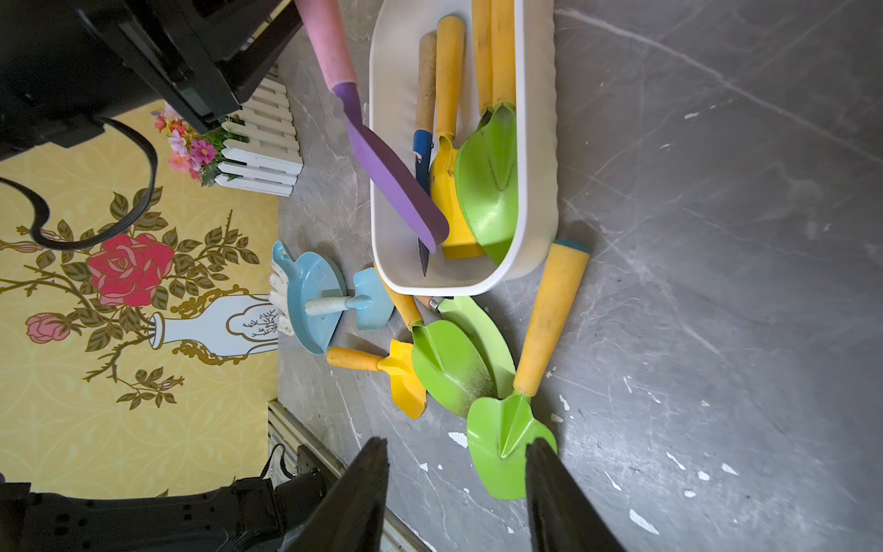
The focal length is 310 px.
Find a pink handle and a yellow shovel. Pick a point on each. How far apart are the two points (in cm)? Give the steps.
Pink handle: at (332, 35), depth ≈ 16.8 cm
Yellow shovel: at (409, 392), depth ≈ 34.4 cm
Offset across the image ≈ 24.1 cm
Depth offset = 34.4 − 16.8 = 17.6 cm
Total distance = √(offset across the image² + depth offset²) = √(24.1² + 17.6²) = 29.8 cm
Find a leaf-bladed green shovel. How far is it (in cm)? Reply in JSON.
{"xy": [504, 428], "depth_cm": 23.4}
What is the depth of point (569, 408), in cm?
22.7
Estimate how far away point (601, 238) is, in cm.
20.9
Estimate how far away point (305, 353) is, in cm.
57.4
